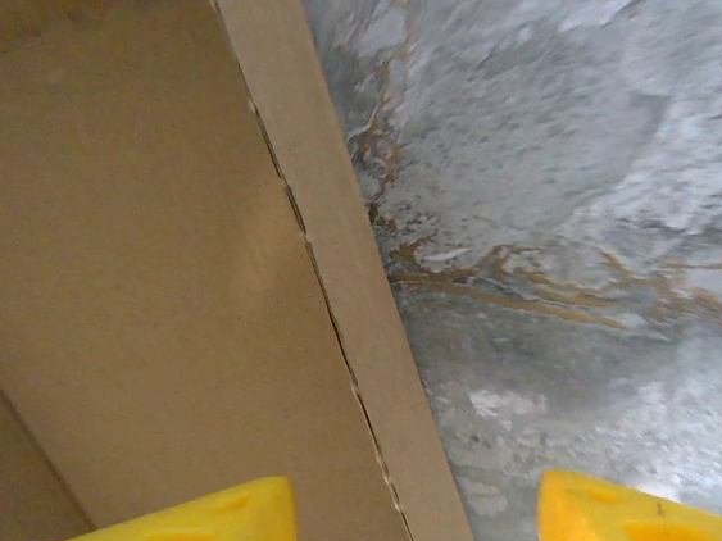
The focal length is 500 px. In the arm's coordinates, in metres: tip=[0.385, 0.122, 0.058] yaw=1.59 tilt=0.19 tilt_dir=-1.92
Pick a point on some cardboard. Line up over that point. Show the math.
Cardboard: at (200, 345)
Going straight down, the gripper lands at: (445, 378)
Offset right in the image ≈ -0.070 m
Offset up in the image ≈ 0.006 m
Image right, in the arm's axes = (cos(yaw), sin(yaw)) = (cos(1.59), sin(1.59)) = (-0.019, 1.000)
Image up, in the arm's axes = (-sin(yaw), cos(yaw)) = (-1.000, -0.019)
Move = offset right * image right + offset up * image up = -0.070 * (-0.019, 1.000) + 0.006 * (-1.000, -0.019) = (-0.005, -0.070) m
Goal = tip + move = (0.385, 0.122) + (-0.005, -0.070) = (0.380, 0.052) m
Distance to move = sqrt((-0.005)^2 + (-0.070)^2) = 0.070 m
Already lined up (within 0.02 m)? 0.070 >= 0.02, so no
